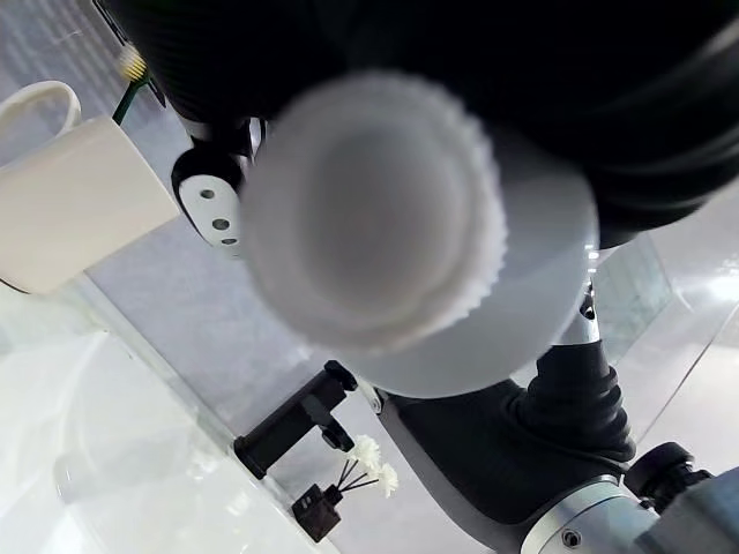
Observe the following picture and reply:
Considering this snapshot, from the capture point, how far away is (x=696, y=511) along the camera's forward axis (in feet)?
0.24

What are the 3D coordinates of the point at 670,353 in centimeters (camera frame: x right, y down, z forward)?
(74.2, 16.9, 88.2)

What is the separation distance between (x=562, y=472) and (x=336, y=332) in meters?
0.09

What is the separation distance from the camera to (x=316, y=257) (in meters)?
0.06

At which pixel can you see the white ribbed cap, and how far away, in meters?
(377, 219), 0.056 meters

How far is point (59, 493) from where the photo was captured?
10.55 inches

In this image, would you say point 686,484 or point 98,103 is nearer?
point 686,484

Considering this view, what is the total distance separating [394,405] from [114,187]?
0.21 metres

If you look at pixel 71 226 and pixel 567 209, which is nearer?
pixel 567 209

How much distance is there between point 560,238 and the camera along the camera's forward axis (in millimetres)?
56

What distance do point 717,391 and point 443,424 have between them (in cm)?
101.8

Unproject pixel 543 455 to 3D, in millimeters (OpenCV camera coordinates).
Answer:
(52, 53, 109)

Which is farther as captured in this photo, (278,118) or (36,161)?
(36,161)

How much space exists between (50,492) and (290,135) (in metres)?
0.35

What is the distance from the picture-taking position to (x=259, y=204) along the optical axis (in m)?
0.06

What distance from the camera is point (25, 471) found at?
0.738 feet

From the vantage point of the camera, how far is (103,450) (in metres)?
0.30

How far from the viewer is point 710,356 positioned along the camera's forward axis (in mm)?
847
